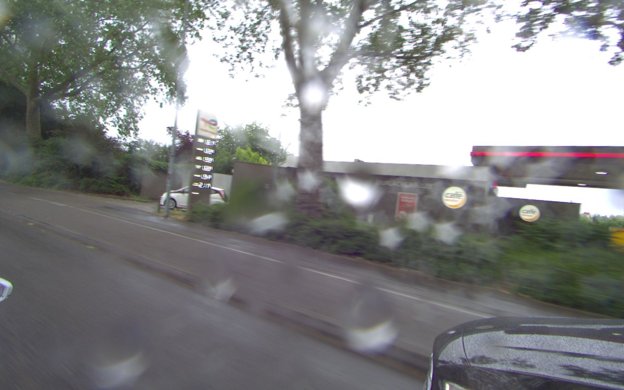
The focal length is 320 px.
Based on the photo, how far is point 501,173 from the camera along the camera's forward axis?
2297 centimetres

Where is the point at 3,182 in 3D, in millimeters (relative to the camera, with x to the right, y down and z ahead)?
(-20765, -1364, 21501)

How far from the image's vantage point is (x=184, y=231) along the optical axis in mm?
9573

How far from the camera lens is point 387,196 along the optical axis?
71.6 ft

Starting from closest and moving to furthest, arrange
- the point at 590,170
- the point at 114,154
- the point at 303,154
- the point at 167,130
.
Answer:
the point at 303,154, the point at 590,170, the point at 114,154, the point at 167,130

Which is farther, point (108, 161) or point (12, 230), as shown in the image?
point (108, 161)

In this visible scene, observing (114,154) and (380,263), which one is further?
(114,154)

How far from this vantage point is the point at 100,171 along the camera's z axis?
786 inches

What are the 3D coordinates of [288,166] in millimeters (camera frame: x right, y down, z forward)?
(-1806, -2613, 23404)

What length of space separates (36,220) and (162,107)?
16.9 metres

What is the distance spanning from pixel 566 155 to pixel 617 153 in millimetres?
1931

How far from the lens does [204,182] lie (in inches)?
529

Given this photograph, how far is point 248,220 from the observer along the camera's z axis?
10.6 metres

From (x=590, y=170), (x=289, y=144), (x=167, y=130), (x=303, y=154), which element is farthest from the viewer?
(x=289, y=144)

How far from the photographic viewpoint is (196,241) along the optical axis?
8124mm

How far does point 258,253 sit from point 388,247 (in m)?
3.21

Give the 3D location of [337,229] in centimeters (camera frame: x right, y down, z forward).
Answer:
(68, 69, 884)

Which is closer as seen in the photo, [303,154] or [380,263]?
[380,263]

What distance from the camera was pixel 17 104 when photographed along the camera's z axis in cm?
2425

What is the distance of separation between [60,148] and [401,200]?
22.4 meters

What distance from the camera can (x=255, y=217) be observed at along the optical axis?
10.5m

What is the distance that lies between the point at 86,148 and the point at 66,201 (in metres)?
5.74

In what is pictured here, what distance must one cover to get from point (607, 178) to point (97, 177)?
31821 mm
